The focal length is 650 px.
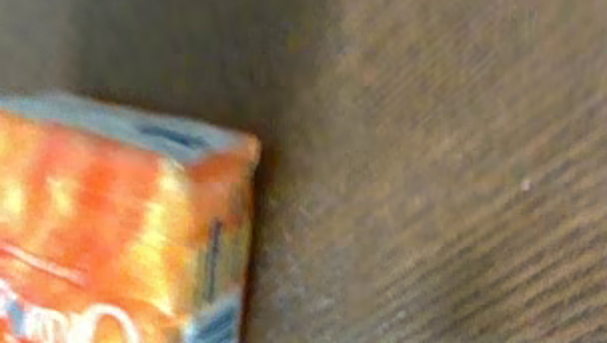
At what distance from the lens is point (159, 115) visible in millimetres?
127

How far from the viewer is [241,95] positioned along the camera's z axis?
0.383ft

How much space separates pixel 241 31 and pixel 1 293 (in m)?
0.065

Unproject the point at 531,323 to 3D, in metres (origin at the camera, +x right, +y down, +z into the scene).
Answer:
(0.033, 0.022, 0.096)

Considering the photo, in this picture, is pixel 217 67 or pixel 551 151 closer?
pixel 551 151

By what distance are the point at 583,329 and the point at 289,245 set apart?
0.160 ft

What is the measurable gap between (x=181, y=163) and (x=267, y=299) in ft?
0.115

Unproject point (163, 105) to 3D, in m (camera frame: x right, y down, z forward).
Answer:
(-0.028, -0.013, 0.126)

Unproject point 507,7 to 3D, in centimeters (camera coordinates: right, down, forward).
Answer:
(2.7, -2.2, 9.2)

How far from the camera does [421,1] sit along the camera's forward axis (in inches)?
3.86

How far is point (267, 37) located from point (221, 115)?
0.056 feet

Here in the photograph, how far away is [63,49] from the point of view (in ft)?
0.455

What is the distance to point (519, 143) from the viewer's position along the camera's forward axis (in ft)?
0.307

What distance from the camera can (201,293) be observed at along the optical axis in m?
0.105

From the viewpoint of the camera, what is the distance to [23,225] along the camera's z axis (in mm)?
111

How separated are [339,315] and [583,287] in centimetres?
4.0

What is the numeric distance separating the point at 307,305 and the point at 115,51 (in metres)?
0.064

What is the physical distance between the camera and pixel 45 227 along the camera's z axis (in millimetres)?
108

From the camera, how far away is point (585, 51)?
0.289 feet

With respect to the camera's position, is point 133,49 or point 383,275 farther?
point 133,49
